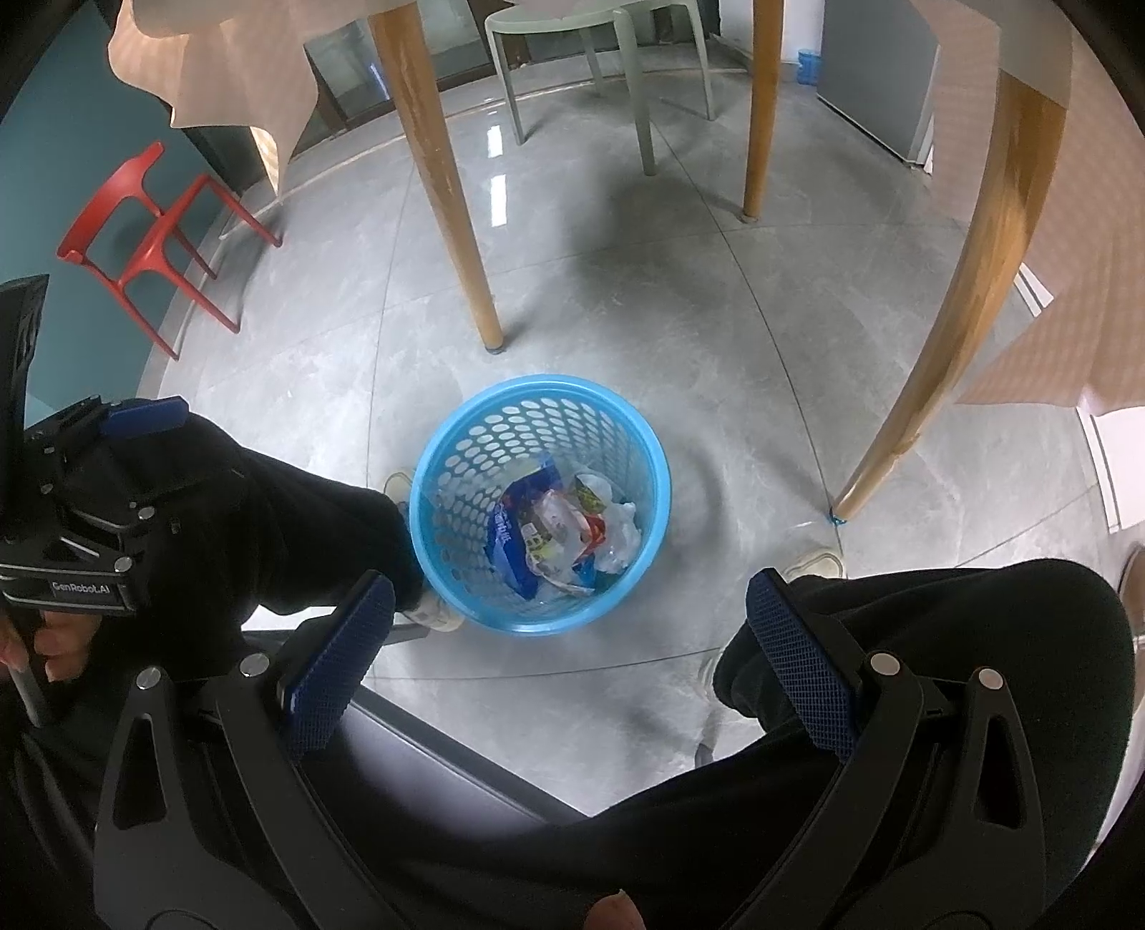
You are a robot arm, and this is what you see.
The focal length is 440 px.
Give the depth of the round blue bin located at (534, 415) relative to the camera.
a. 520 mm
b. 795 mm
a.
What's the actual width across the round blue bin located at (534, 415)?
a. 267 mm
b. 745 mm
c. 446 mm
a.
